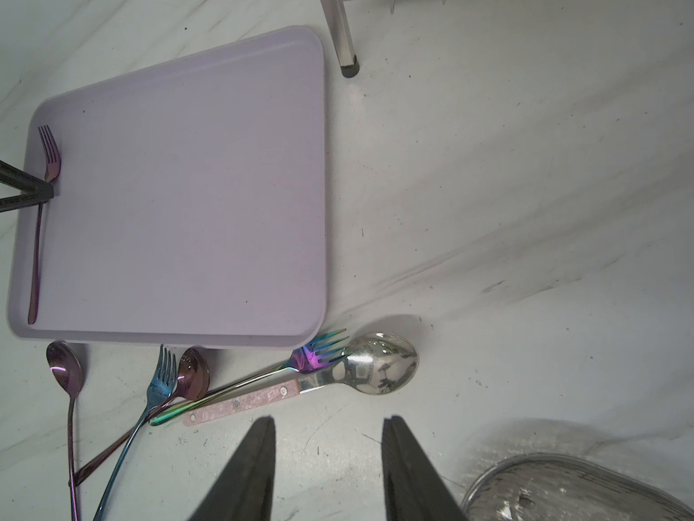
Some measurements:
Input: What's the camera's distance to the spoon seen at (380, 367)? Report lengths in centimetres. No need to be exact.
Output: ~20 cm
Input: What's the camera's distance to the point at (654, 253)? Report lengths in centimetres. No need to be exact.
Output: ~20 cm
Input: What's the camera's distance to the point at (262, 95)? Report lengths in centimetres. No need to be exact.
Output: ~28 cm
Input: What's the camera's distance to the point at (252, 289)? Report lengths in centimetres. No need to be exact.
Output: ~26 cm
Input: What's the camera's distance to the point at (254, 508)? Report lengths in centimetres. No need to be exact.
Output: ~7 cm
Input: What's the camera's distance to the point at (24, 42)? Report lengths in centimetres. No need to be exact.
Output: ~39 cm
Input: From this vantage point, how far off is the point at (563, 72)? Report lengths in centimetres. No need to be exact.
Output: ~23 cm
